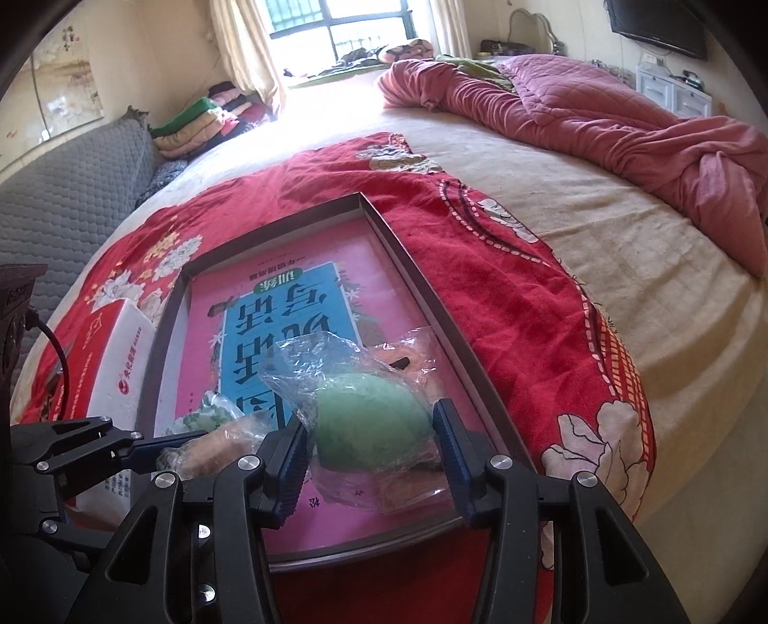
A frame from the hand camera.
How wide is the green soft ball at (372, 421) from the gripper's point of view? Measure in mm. 43 millimeters
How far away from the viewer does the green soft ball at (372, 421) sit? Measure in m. 0.105 meters
